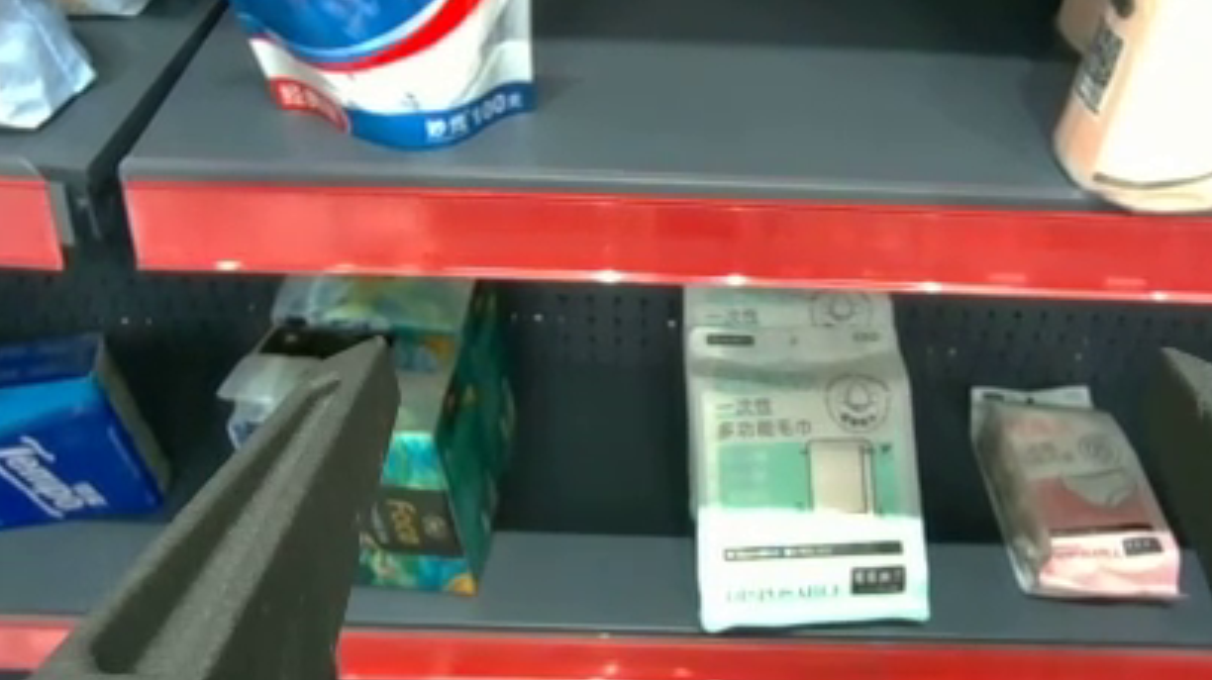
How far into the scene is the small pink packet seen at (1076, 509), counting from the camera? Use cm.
approx. 76.2 cm
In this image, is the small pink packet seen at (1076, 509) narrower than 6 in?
yes
